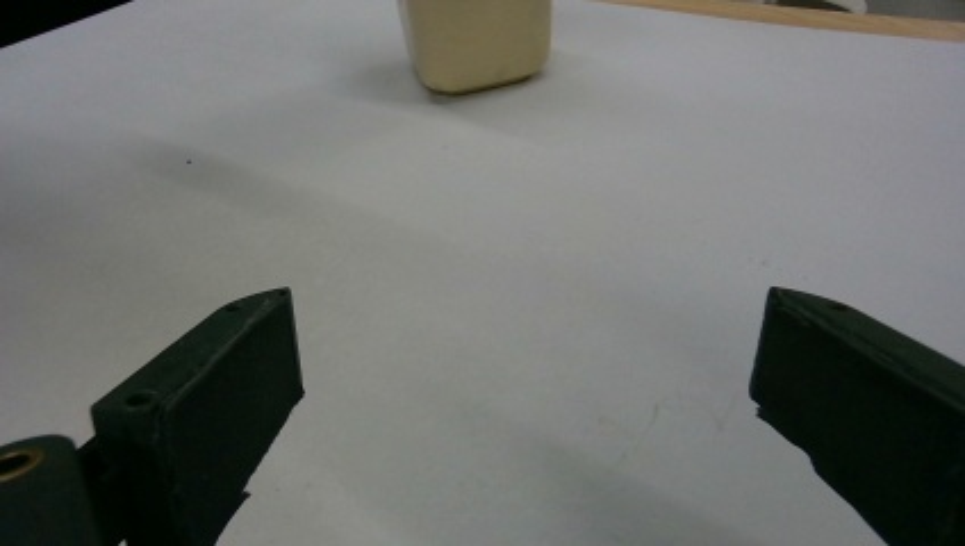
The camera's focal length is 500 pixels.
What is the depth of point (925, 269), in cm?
17.7
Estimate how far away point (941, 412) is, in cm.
6.2
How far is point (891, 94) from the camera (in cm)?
25.5
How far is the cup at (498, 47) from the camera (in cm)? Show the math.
Real span ≈ 8.2 cm
Edge pixels: (408, 47), (549, 47)
Span in the image = 549 − 408 = 141 px
Depth = focal length × real span ÷ span in the image = 500 × 8.2 ÷ 141 = 29.1 cm
